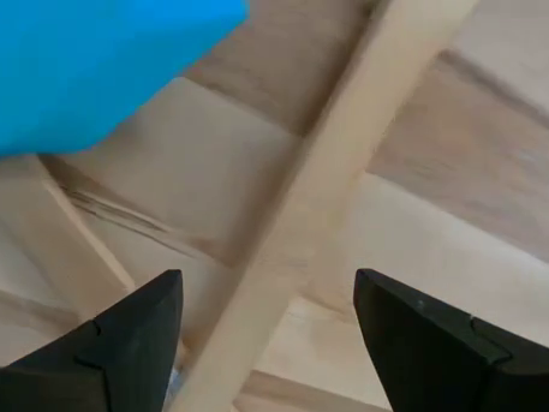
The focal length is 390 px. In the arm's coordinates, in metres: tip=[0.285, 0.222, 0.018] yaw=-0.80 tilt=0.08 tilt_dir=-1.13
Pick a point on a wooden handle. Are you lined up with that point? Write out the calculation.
Wooden handle: pixel (309, 216)
Going straight down, the gripper lands at: (263, 239)
Offset right in the picture ≈ 0.016 m
Offset up in the picture ≈ 0.008 m
Picture right, in the arm's axes = (cos(yaw), sin(yaw)) = (cos(-0.80), sin(-0.80)) = (0.697, -0.717)
Picture up, in the arm's axes = (-sin(yaw), cos(yaw)) = (0.717, 0.697)
Move = offset right × picture right + offset up × picture up = 0.016 × (0.697, -0.717) + 0.008 × (0.717, 0.697) = (0.017, -0.006) m
Target = tip + move = (0.285, 0.222) + (0.017, -0.006) = (0.302, 0.216) m
Length of the move = √(0.017² + (-0.006)²) = 0.018 m
Lined up (within 0.02 m)? 0.018 < 0.02, so yes
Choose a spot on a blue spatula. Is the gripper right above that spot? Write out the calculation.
Blue spatula: pixel (52, 97)
Going straight down, the gripper lands at: (263, 239)
Offset right in the picture ≈ -0.054 m
Offset up in the picture ≈ 0.050 m
Picture right, in the arm's axes = (cos(yaw), sin(yaw)) = (cos(-0.80), sin(-0.80)) = (0.697, -0.717)
Picture up, in the arm's axes = (-sin(yaw), cos(yaw)) = (0.717, 0.697)
Move = offset right × picture right + offset up × picture up = -0.054 × (0.697, -0.717) + 0.050 × (0.717, 0.697) = (-0.002, 0.074) m
Target = tip + move = (0.285, 0.222) + (-0.002, 0.074) = (0.283, 0.296) m
Length of the move = √((-0.002)² + 0.074²) = 0.074 m
Lined up (within 0.02 m)? 0.074 ≥ 0.02, so no
